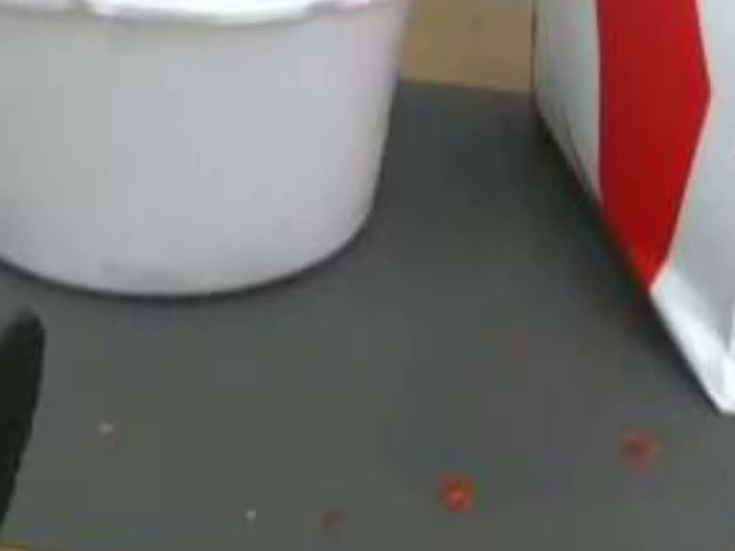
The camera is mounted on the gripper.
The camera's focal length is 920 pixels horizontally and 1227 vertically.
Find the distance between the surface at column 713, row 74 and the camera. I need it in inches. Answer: 12.3 inches
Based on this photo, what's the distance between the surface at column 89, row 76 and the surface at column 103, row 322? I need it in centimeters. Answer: 6.9 centimeters
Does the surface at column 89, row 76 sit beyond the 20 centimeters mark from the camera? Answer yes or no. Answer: Yes
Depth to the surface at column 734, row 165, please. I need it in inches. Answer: 12.2 inches
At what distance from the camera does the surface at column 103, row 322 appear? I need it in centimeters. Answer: 33.9 centimeters
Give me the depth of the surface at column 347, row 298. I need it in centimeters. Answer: 37.2 centimeters
